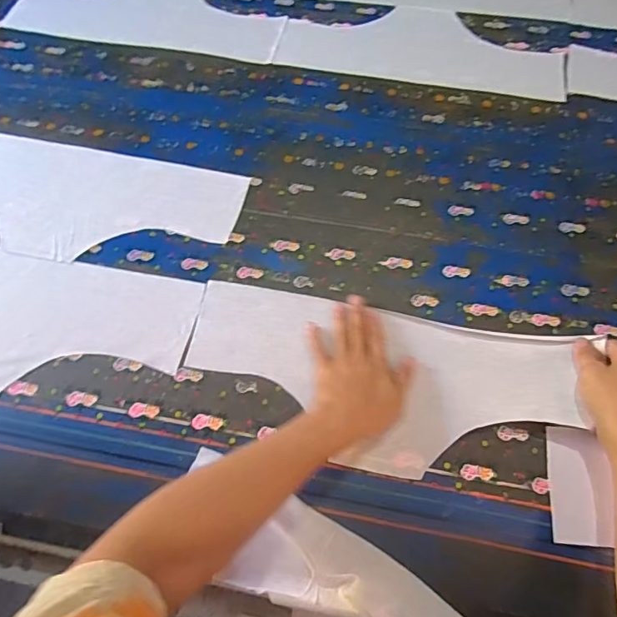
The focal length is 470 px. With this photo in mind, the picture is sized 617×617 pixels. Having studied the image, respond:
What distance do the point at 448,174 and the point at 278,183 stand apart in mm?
248

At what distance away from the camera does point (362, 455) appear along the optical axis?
0.507 meters

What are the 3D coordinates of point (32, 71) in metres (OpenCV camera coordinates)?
(-0.474, -0.408, 0.831)

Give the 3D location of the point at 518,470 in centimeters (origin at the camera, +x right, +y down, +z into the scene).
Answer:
(22.8, 17.5, 49.8)

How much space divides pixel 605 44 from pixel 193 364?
88.0 cm

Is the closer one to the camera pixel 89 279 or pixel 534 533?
pixel 534 533

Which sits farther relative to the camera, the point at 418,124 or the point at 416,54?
the point at 416,54

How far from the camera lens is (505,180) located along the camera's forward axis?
681 millimetres

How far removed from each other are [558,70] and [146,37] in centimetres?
71.0

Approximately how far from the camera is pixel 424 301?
1.946ft

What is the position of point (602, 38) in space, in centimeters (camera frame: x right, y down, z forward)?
(51.2, -46.9, 82.7)

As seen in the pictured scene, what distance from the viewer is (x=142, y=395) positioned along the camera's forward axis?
0.540 m

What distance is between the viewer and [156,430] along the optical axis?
0.525m

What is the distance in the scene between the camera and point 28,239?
651 mm

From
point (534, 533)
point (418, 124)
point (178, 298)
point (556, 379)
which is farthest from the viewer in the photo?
point (418, 124)

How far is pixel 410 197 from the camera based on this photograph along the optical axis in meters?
0.669

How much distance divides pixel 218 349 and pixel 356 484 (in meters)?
0.222

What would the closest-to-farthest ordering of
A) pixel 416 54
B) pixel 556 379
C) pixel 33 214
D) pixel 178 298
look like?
pixel 556 379 < pixel 178 298 < pixel 33 214 < pixel 416 54

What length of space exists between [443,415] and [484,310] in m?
0.150

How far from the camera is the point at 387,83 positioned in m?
0.789

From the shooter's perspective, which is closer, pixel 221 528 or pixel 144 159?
pixel 221 528

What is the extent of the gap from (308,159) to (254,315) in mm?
276

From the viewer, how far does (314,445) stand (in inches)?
17.37
